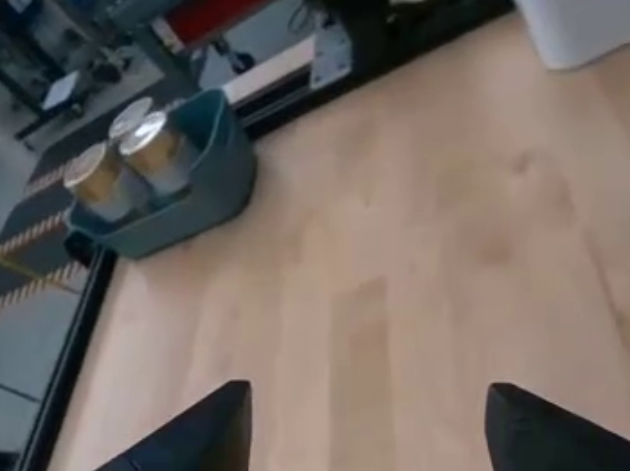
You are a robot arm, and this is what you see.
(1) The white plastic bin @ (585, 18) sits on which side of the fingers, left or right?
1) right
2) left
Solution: 1
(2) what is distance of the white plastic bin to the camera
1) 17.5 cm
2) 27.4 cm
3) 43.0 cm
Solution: 3
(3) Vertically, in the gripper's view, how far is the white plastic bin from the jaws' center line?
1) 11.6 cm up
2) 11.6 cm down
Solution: 1
